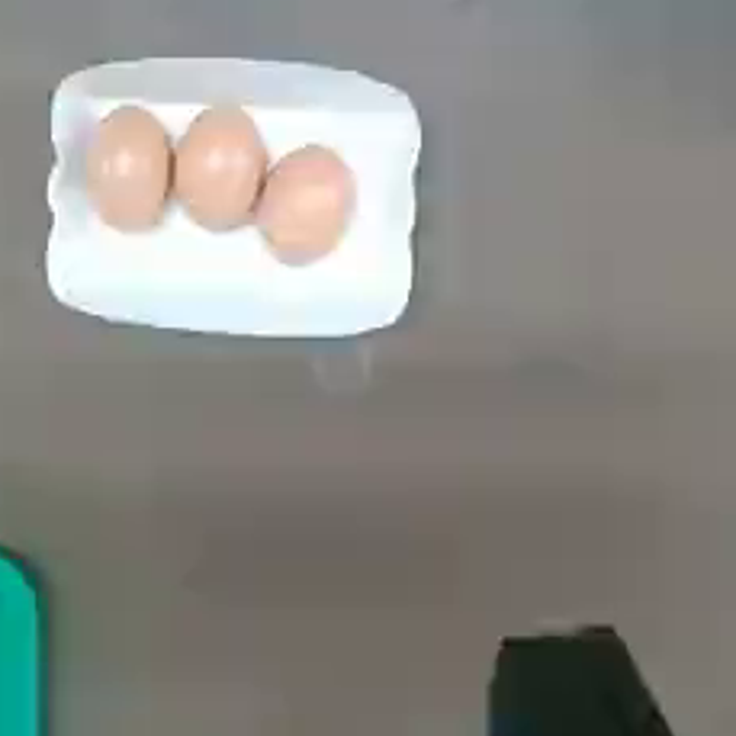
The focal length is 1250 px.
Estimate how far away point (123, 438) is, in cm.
62.4
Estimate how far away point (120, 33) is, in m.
0.601
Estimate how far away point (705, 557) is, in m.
0.630
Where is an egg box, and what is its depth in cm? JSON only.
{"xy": [171, 274], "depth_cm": 60.8}
